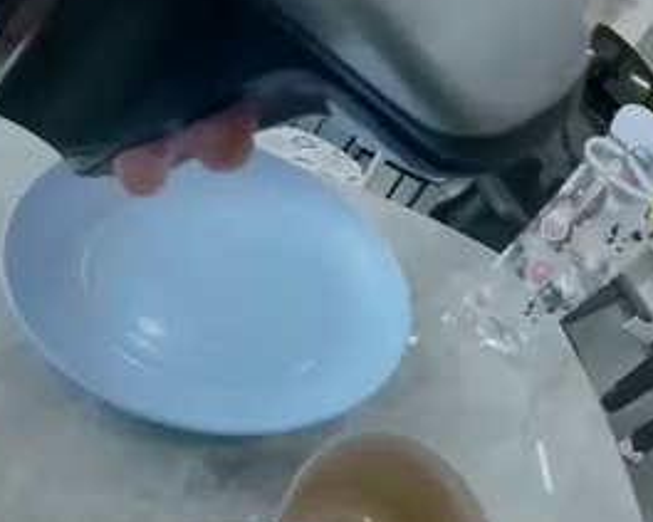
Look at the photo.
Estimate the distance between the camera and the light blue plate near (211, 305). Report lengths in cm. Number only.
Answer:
21.9
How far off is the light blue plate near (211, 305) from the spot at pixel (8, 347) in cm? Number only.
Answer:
11.7
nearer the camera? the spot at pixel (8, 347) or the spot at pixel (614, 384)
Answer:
spot at pixel (8, 347)
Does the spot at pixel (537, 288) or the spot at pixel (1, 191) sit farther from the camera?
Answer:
spot at pixel (537, 288)
